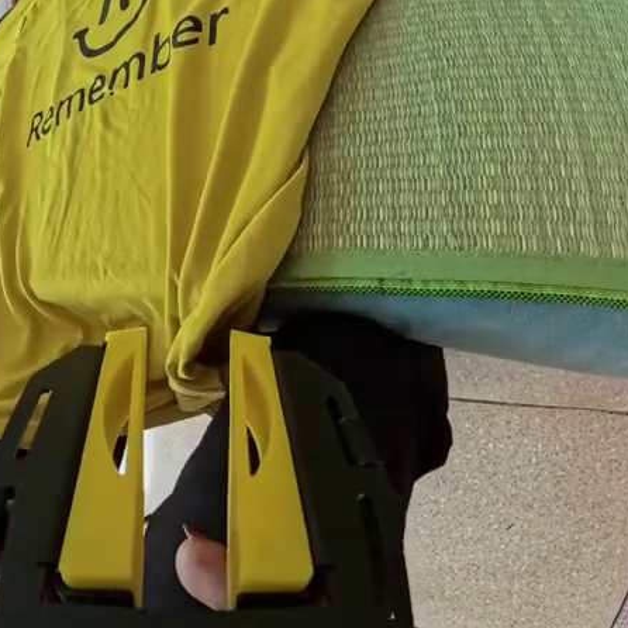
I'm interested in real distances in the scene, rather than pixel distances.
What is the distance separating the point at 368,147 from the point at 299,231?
5.8cm

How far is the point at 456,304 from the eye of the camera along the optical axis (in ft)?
0.62

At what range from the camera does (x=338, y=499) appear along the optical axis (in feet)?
0.24

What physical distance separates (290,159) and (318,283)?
0.230 ft

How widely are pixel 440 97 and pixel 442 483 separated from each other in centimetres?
62.7

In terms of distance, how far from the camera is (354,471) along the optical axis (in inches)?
3.17

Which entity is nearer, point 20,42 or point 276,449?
point 276,449

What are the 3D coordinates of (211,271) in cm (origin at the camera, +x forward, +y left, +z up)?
(22.1, 5.7, 2.5)

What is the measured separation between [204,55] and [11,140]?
31.2cm

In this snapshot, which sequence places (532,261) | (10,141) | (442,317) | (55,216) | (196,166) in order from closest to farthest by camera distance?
(532,261)
(442,317)
(196,166)
(55,216)
(10,141)

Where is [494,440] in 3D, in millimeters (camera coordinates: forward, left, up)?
(628, -312, -196)

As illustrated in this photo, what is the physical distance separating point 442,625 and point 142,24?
996 mm

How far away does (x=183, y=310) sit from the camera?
22.9cm

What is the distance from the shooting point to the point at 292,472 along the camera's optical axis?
0.08 meters

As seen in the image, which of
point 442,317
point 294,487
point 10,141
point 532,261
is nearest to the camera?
point 294,487

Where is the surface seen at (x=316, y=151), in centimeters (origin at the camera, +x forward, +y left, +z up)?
(21.4, -0.5, 8.9)

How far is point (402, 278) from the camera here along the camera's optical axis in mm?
192

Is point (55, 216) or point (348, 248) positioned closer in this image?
point (348, 248)

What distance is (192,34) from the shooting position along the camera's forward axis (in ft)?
0.84

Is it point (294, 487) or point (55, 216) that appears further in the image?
point (55, 216)

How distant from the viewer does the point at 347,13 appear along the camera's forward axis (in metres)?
0.21

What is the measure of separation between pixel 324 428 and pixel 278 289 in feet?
0.45

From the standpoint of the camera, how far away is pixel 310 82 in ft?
0.70
